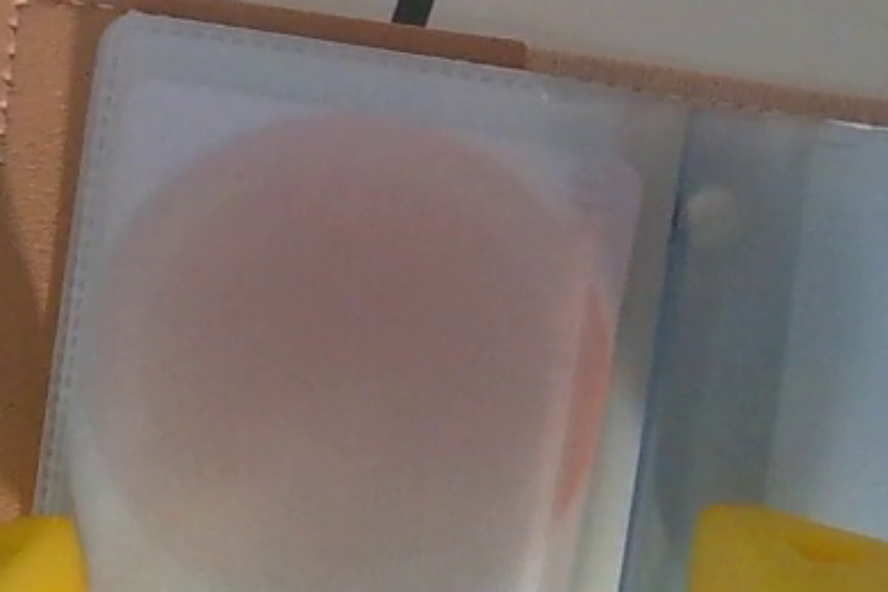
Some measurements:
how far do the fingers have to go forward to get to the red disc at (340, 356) About 11 millimetres.
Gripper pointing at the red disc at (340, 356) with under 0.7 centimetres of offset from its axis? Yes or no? No.
